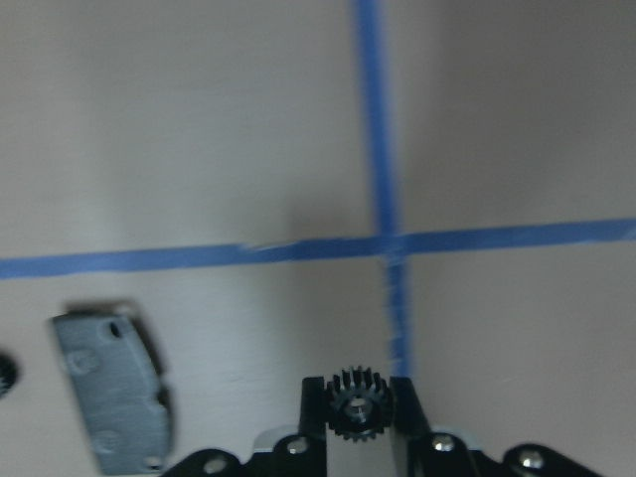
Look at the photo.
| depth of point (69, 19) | 0.174 meters. |
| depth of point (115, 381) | 0.217 meters. |
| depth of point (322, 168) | 0.192 meters. |
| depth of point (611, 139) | 0.187 meters. |
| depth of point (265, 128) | 0.187 meters. |
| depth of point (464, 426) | 0.234 meters. |
